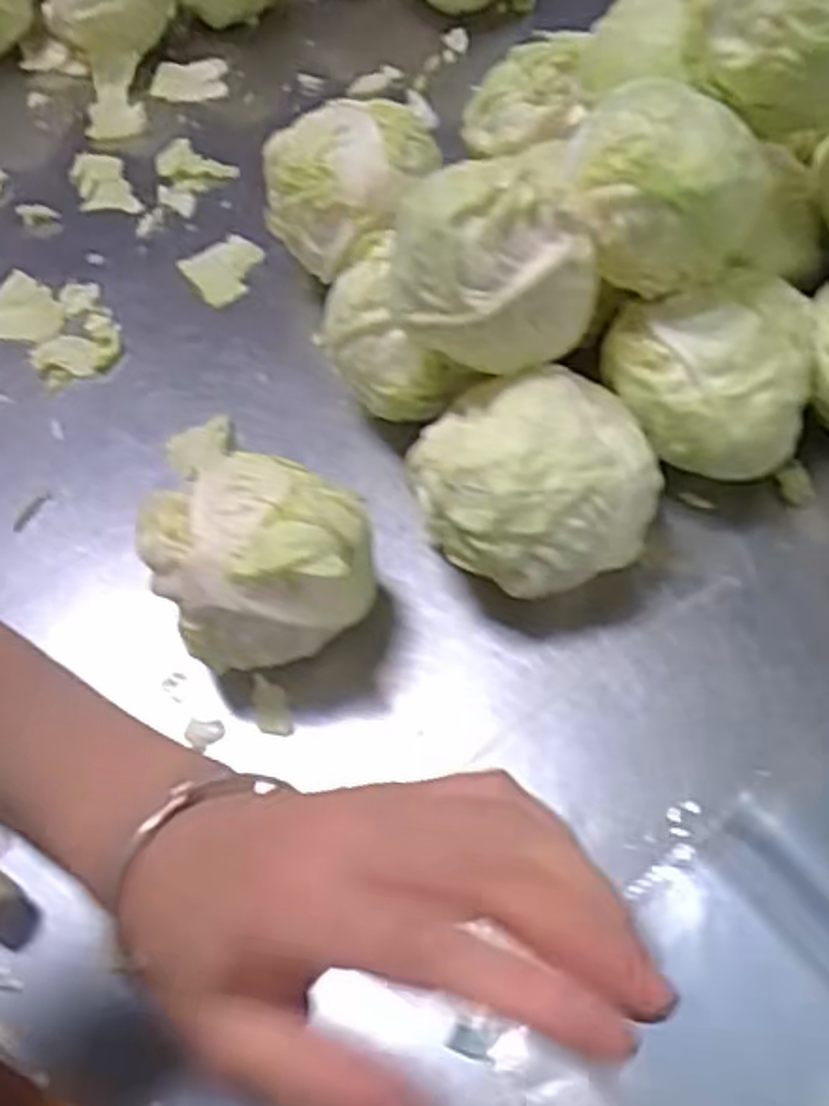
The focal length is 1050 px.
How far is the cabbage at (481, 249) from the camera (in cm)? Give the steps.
Edges: (499, 157), (499, 376)
Real size ≈ 12.2 cm
Size in the image = 376 - 157 = 219 px
Depth = focal length × real size / size in the image = 1050 × 12.2 / 219 = 58.5 cm
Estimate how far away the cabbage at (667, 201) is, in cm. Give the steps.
Edges: (656, 77), (656, 297)
Real size ≈ 12.7 cm
Size in the image = 297 - 77 = 220 px
Depth = focal length × real size / size in the image = 1050 × 12.7 / 220 = 60.6 cm
